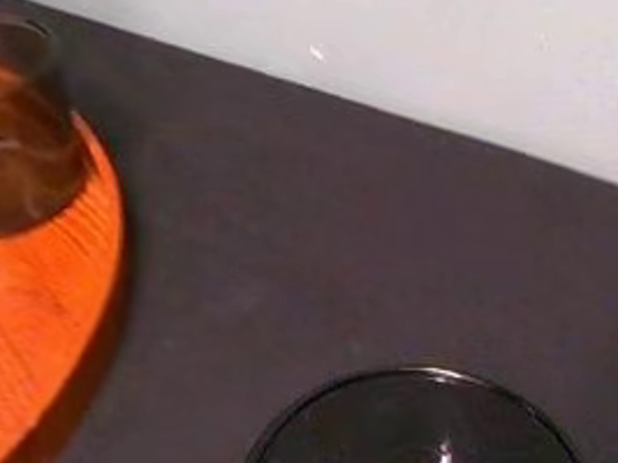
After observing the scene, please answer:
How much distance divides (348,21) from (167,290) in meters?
0.16

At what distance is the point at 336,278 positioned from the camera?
0.33m

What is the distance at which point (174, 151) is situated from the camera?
395 mm

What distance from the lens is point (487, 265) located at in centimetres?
33.0

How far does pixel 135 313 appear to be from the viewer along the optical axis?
318mm

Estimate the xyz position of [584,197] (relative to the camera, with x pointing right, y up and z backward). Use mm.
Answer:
(111, 13, -358)

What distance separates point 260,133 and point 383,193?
7.0 cm

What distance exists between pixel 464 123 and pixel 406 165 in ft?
0.15

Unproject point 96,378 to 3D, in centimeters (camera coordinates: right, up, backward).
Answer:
(-6.6, -4.6, -29.1)

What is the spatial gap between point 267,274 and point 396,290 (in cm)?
4.7

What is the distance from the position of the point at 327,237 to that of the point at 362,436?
0.16m

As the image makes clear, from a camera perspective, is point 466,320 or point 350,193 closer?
point 466,320

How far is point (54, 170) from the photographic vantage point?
1.137 ft

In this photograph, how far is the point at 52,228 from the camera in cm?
35.1

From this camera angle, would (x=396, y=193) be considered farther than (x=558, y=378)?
Yes

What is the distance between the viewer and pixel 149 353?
30.3 cm

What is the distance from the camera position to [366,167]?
1.248ft

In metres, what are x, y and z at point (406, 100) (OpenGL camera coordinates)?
(0.045, 0.060, -0.420)

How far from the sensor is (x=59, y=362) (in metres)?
0.30

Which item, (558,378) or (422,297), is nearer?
(558,378)

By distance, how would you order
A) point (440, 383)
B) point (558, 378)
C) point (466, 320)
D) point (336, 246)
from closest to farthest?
1. point (440, 383)
2. point (558, 378)
3. point (466, 320)
4. point (336, 246)

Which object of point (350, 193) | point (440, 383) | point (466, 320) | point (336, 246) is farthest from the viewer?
point (350, 193)

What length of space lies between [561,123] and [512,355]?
129mm
